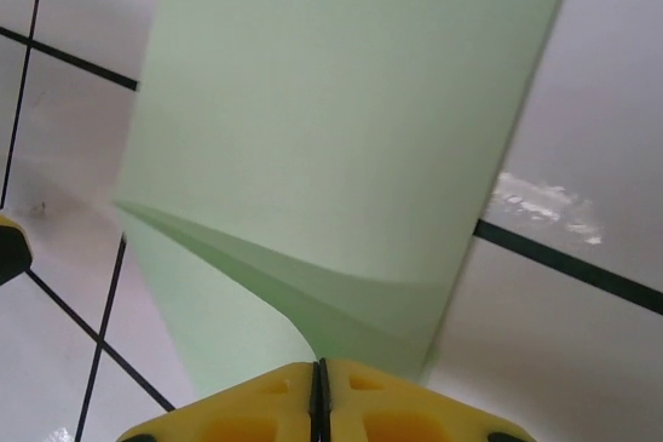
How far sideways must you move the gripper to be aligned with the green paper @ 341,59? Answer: 0.2 in right
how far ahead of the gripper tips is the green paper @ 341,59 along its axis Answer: 2.4 in
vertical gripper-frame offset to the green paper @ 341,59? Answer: 2.0 in up
